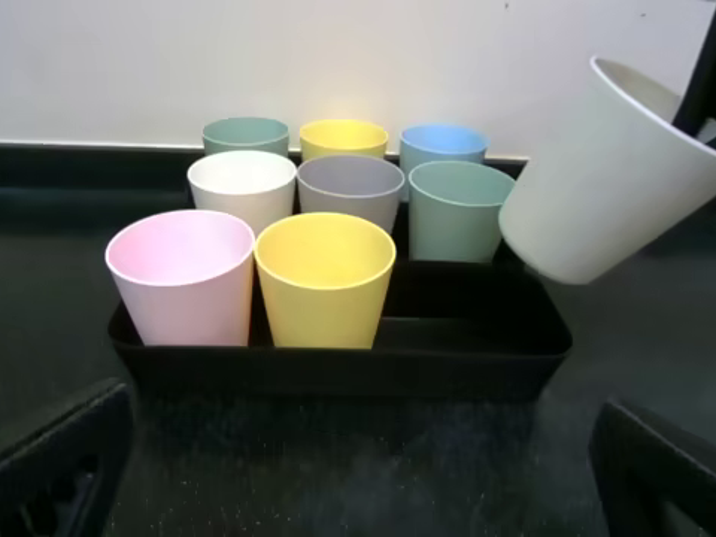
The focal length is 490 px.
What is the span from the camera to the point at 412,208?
338mm

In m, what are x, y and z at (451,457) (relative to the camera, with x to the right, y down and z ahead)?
(0.048, 0.097, 0.250)

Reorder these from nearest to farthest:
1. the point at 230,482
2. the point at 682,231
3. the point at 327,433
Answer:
the point at 230,482 < the point at 327,433 < the point at 682,231

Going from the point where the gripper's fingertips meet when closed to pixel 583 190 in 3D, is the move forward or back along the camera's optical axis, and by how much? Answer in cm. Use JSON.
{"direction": "forward", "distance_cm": 10.3}

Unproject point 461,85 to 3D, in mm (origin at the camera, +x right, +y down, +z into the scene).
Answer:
(96, -169, 451)

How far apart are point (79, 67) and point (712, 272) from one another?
58.2 cm

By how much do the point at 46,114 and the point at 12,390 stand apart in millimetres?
296

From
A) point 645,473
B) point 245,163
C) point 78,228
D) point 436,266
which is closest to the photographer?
point 645,473

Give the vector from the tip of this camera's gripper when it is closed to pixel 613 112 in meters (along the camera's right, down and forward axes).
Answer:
(0.098, -0.094, 0.086)

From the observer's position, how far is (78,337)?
1.012ft

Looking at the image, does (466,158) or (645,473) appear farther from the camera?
(466,158)

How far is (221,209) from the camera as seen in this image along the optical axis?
319mm

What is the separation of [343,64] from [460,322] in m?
0.26

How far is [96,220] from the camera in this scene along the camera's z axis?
438 millimetres

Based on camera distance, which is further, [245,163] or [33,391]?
[245,163]

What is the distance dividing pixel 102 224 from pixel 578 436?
0.41 meters

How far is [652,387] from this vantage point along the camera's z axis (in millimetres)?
303

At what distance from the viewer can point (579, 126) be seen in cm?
19.6

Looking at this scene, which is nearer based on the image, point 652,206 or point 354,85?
point 652,206

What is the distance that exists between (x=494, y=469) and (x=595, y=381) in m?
0.10

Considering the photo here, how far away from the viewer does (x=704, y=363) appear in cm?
32.6

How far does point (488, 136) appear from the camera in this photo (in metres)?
0.48

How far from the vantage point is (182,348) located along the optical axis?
9.72 inches

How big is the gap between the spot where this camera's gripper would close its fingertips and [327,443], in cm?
16.6

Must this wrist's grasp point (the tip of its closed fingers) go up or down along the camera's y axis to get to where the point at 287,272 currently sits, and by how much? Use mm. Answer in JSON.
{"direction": "up", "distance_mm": 34}

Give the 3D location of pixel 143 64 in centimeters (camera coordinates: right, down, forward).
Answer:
(-19.2, -18.3, 42.3)

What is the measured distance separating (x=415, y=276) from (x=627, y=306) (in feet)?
0.56
